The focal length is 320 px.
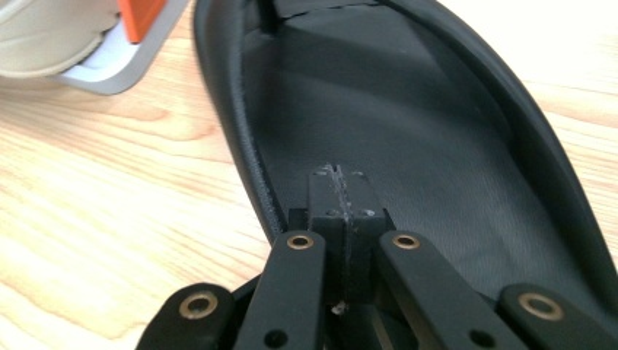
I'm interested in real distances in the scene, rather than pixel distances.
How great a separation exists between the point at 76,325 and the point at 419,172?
17.0 centimetres

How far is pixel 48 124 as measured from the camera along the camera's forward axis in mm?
196

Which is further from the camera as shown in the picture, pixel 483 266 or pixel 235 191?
pixel 235 191

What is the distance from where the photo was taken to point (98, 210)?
6.55 inches

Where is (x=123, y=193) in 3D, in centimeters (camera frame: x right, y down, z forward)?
(-9.8, 1.0, 16.7)

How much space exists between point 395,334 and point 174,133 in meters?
0.15

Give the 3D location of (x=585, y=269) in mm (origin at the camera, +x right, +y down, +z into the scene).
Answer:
(81, 28, 92)

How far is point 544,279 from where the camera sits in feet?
0.31

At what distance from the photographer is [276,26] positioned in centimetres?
18.3

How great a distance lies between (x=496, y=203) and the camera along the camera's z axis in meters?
0.11

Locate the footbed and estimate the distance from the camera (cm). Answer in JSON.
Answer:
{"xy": [407, 110], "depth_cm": 14.9}

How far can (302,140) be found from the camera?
160 millimetres

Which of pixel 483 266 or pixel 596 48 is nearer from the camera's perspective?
pixel 483 266

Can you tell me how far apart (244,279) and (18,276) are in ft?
0.40

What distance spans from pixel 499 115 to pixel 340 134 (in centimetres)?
6.8

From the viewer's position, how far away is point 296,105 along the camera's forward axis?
0.17m

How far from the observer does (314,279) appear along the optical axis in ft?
0.20

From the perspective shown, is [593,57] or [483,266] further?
[593,57]
